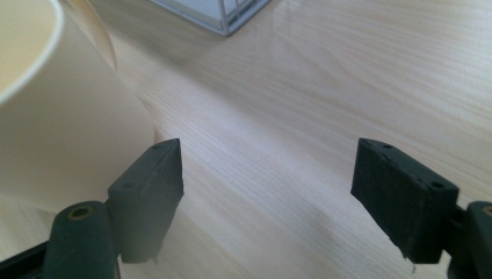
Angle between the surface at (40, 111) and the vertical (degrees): 3
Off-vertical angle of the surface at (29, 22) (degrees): 11
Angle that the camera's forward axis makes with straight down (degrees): 29
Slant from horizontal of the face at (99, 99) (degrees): 87
